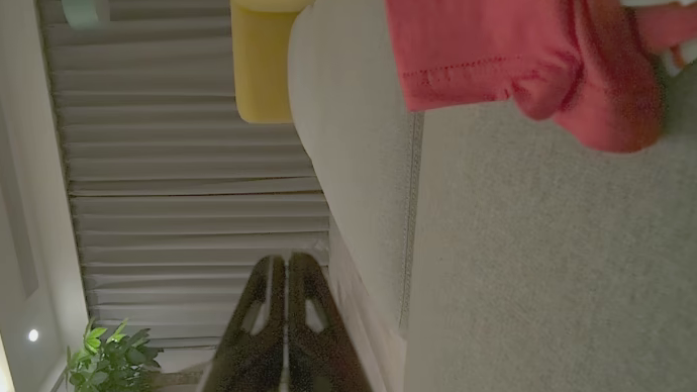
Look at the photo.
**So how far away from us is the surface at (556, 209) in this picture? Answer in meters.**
roughly 0.207 m

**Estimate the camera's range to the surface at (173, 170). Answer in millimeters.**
roughly 3690 mm

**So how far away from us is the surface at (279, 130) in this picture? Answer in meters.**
roughly 3.735 m

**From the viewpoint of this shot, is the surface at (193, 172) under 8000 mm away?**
yes

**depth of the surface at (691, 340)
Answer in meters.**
roughly 0.147 m

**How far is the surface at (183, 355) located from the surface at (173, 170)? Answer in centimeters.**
roughly 158.2 cm

